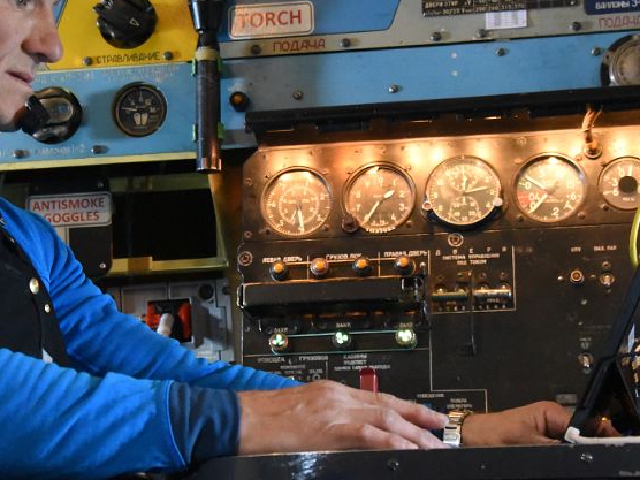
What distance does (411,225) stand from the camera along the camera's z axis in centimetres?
265

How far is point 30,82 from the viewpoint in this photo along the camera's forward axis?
2162 mm

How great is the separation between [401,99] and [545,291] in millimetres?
439

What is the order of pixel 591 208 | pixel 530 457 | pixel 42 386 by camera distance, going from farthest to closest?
1. pixel 591 208
2. pixel 42 386
3. pixel 530 457

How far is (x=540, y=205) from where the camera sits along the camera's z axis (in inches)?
103

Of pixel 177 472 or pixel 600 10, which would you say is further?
pixel 600 10

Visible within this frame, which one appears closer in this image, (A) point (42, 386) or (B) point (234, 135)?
(A) point (42, 386)

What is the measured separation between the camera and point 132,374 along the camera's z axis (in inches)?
87.3

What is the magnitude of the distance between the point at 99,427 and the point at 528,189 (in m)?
1.32

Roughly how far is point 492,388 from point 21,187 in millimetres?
1049

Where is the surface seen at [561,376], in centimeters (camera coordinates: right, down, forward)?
(42, 24, 252)

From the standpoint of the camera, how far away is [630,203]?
2.58 metres

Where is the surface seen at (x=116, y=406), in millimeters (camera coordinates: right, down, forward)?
(-215, 176, 1521)

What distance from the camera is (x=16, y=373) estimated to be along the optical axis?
4.93 ft

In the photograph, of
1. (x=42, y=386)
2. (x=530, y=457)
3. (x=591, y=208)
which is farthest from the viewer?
(x=591, y=208)

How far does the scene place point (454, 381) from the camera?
256 centimetres

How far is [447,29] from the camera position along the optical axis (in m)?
2.68

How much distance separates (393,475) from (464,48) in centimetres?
149

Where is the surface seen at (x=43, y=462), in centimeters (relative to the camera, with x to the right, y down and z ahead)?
(-29, 23, 149)

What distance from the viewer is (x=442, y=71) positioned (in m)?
2.66

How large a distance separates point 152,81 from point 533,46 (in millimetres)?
727

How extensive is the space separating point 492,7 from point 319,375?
751mm
